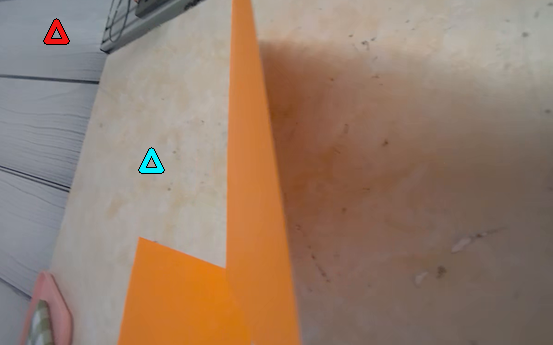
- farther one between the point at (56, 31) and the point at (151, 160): the point at (56, 31)
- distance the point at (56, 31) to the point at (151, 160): 445 millimetres
